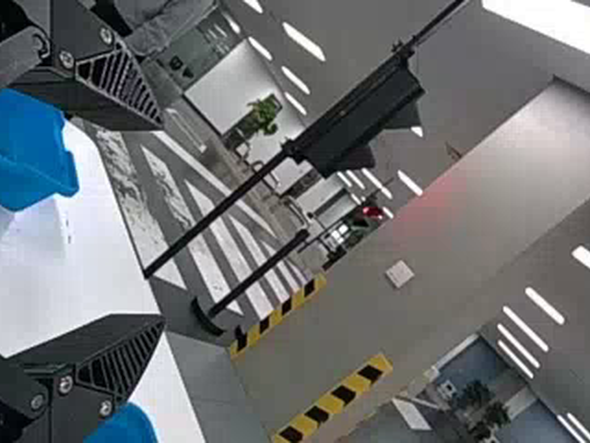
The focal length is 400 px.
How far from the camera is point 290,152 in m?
2.140

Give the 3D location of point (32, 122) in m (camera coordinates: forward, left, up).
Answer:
(0.627, 0.409, 0.154)

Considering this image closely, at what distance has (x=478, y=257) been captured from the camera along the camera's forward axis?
218.4cm

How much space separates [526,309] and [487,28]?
18.558ft

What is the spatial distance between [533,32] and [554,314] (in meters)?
4.720

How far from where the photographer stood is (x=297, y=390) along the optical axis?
2.308 metres

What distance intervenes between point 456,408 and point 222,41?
11.026 m

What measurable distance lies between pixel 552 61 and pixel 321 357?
226.6 centimetres

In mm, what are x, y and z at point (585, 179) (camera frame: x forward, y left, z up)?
(2102, -1560, 223)

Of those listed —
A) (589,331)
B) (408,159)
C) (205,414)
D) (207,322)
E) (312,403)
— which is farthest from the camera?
(408,159)

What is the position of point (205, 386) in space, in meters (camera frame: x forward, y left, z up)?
(2.131, 0.474, -0.876)

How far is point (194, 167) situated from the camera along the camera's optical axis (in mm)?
6310

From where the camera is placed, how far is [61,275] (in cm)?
49.8

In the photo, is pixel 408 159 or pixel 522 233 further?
pixel 408 159

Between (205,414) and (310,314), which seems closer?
(205,414)

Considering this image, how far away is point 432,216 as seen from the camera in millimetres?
2413

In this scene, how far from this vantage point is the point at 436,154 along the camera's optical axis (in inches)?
207.83

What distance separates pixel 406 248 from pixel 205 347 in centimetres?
135.2

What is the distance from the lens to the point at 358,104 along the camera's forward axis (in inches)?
84.26

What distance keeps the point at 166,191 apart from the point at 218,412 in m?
2.609

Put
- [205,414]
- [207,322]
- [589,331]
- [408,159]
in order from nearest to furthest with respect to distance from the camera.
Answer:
[205,414] < [207,322] < [589,331] < [408,159]

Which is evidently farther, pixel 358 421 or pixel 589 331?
pixel 589 331

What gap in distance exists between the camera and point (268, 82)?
30.433ft
